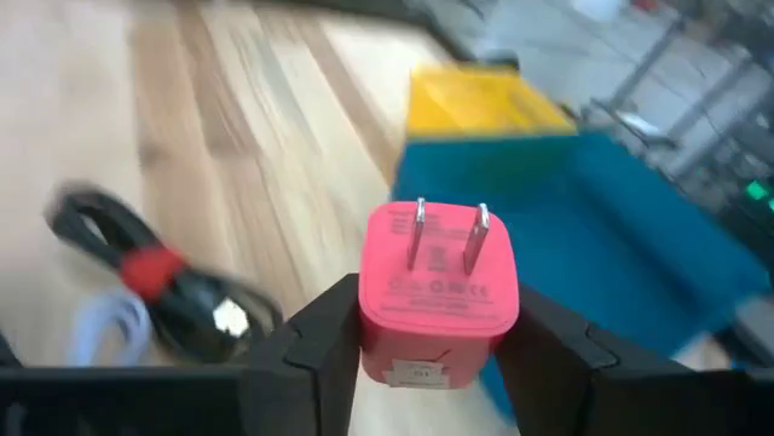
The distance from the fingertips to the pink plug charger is 28 mm.
